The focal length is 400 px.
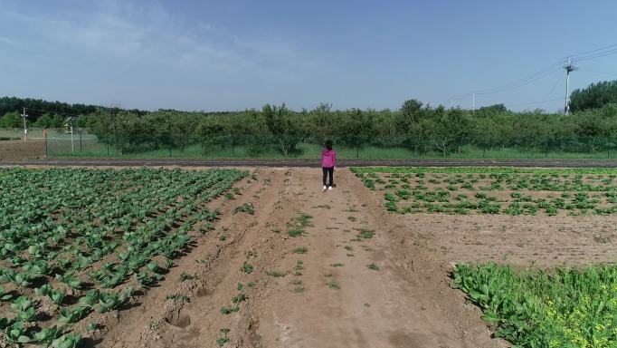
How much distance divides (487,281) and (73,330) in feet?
18.7

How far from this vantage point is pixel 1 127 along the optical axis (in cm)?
7692

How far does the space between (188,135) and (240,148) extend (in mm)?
4853

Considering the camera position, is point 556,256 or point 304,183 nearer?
point 556,256

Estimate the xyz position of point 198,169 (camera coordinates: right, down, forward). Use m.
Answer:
(-6.60, -0.30, 24.20)

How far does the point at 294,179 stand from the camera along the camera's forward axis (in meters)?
20.0

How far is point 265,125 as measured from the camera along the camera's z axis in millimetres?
37463

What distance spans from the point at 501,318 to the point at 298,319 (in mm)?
2659

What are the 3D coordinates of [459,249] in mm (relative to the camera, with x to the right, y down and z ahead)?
(3295, 1653, 8830)

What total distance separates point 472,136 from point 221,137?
23.2m

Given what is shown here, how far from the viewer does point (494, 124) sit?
4431cm

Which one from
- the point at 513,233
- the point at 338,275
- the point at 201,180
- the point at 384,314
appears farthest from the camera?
the point at 201,180

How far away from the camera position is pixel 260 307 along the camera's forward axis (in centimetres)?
577

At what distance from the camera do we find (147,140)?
3706 cm

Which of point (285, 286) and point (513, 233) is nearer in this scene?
point (285, 286)

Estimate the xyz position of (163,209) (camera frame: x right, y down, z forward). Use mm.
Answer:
(-4200, 1034, 11665)

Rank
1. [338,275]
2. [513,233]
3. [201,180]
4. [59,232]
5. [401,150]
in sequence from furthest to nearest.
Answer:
[401,150] > [201,180] > [513,233] > [59,232] > [338,275]

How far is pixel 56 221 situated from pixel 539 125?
4449 cm

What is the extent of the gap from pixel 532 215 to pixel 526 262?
488 centimetres

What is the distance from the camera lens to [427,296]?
631 centimetres

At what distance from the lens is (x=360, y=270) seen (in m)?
7.38

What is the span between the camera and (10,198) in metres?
12.5

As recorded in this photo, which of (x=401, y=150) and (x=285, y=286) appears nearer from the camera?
(x=285, y=286)
